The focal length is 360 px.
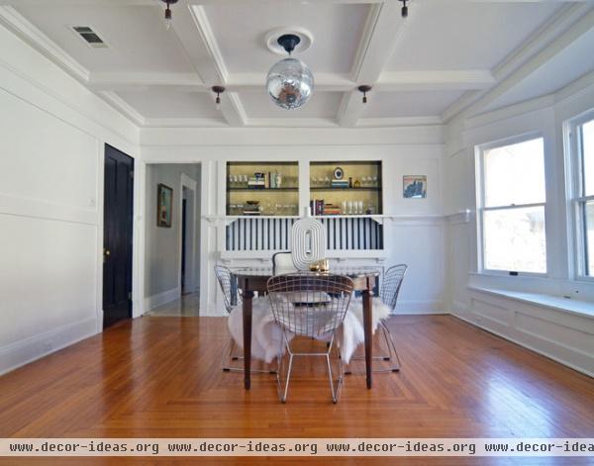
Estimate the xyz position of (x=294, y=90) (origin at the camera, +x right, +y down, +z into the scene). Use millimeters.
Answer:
(-19, -1094, 2734)

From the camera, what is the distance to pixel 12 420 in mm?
2115

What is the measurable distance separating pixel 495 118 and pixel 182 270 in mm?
6492

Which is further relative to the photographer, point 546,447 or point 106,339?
point 106,339

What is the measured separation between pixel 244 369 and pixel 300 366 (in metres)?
0.50

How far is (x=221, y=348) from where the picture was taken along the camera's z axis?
11.8ft

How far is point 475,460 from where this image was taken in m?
1.74

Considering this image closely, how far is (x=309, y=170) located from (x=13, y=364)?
163 inches

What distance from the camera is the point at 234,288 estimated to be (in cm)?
366

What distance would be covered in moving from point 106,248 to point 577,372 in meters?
5.02

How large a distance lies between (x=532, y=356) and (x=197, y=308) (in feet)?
15.5

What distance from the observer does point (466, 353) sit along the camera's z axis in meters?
3.38

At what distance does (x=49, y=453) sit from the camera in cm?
180

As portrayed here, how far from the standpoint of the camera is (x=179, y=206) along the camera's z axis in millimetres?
7230

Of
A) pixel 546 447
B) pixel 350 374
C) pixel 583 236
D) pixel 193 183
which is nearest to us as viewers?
pixel 546 447

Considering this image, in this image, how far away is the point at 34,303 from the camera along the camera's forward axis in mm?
3252

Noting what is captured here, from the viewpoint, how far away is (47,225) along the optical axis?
135 inches

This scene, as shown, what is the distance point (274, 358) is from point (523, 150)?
3708mm

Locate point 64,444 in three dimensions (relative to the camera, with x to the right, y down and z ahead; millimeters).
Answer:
(-1219, 1113, 1872)

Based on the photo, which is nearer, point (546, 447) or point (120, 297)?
point (546, 447)

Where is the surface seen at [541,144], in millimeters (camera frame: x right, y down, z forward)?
(2735, -987, 3994)

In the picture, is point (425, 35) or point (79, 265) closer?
point (425, 35)

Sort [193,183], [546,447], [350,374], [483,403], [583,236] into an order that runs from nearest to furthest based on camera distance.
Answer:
[546,447] < [483,403] < [350,374] < [583,236] < [193,183]
